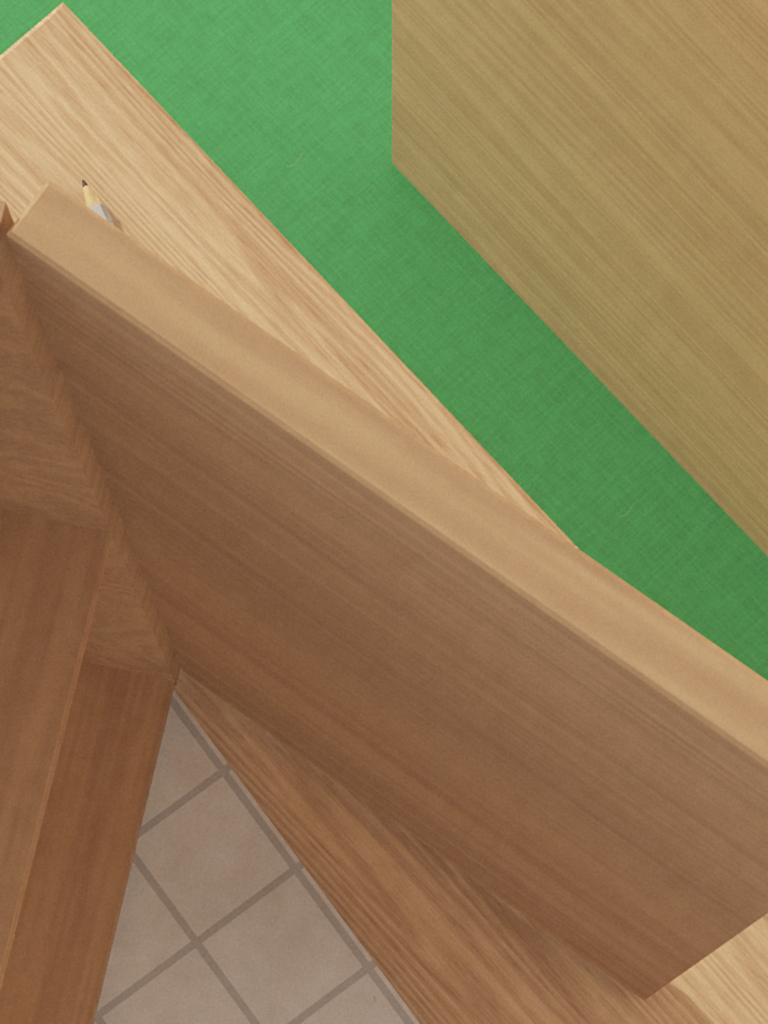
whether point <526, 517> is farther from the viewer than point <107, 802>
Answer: No.
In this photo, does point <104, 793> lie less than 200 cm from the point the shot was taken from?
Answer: Yes.
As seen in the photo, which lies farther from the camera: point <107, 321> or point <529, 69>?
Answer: Between point <107, 321> and point <529, 69>, the one lying at greater depth is point <529, 69>.
